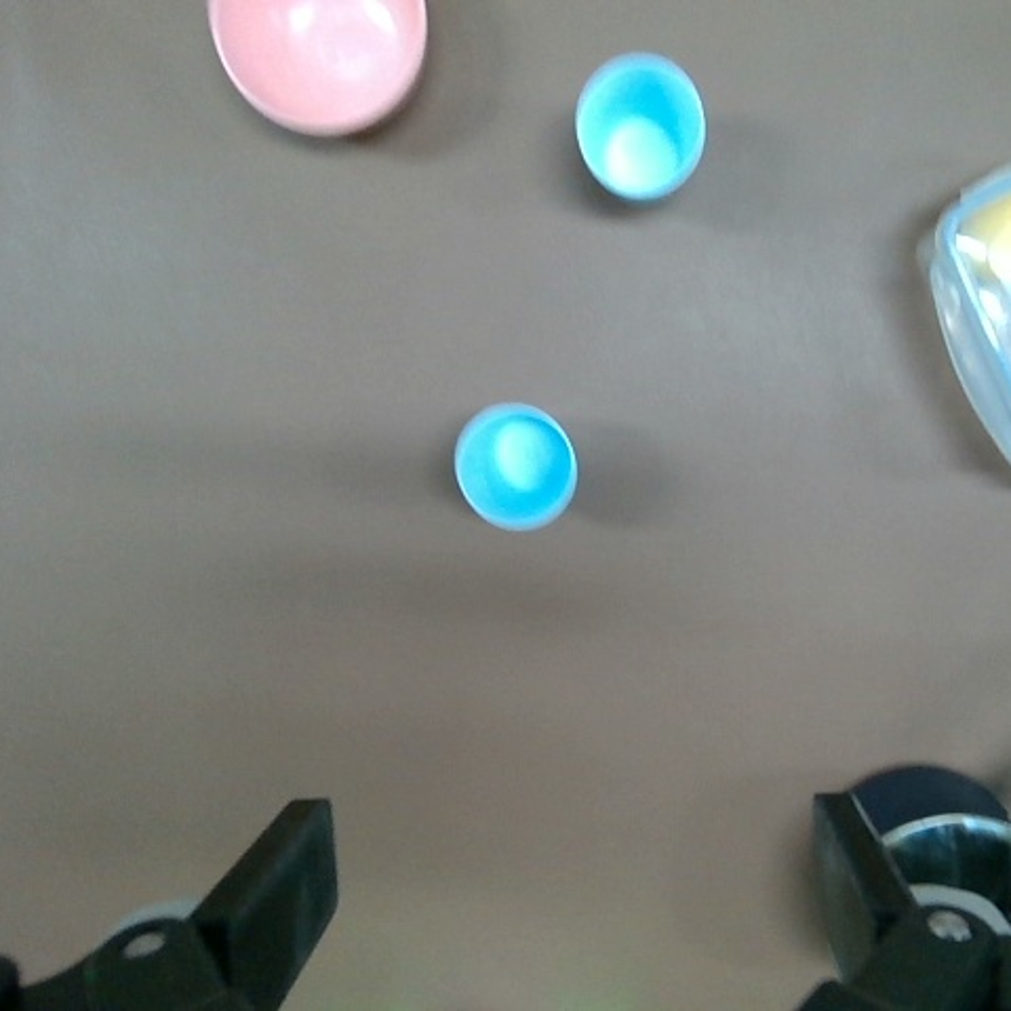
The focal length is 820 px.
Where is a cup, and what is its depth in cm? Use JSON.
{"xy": [641, 114], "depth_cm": 54.8}
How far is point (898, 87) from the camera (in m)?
0.55
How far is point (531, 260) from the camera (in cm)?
57.5
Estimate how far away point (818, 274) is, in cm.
57.2
